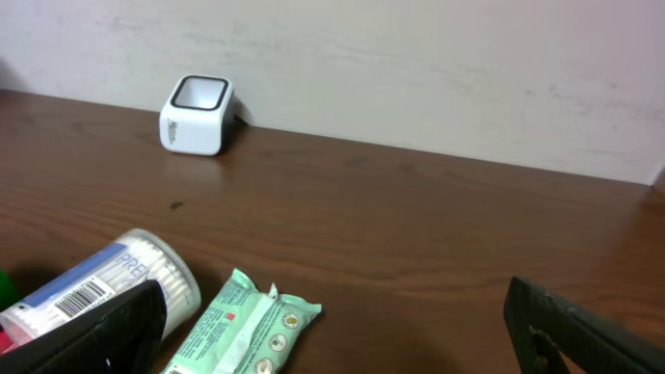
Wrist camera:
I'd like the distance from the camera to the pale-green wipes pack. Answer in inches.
9.5 inches.
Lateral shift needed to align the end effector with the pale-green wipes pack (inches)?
Left 2.2 inches.
